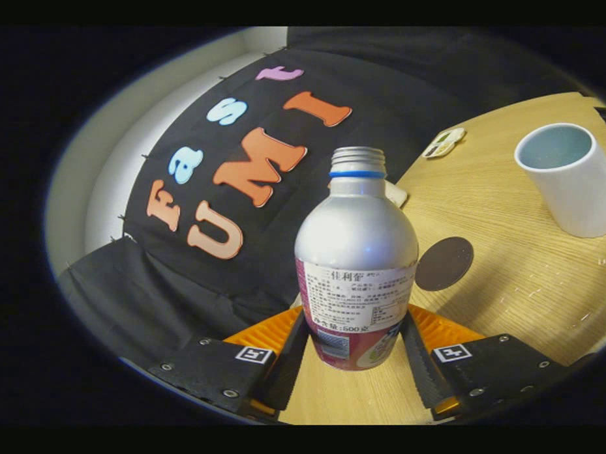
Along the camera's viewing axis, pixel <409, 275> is 9.3 centimeters out.
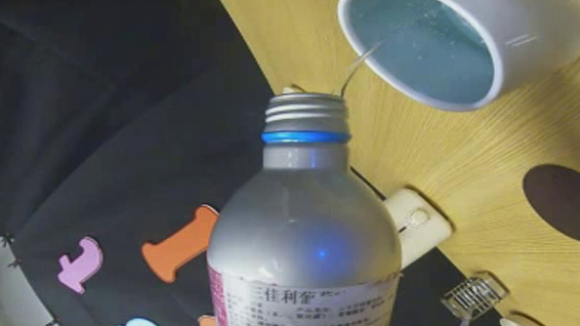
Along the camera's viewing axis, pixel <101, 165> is 95.3 centimeters out.
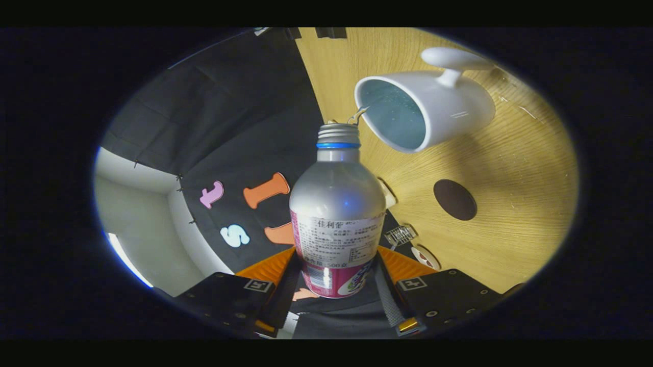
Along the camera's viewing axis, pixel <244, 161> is 94.4 centimeters out.
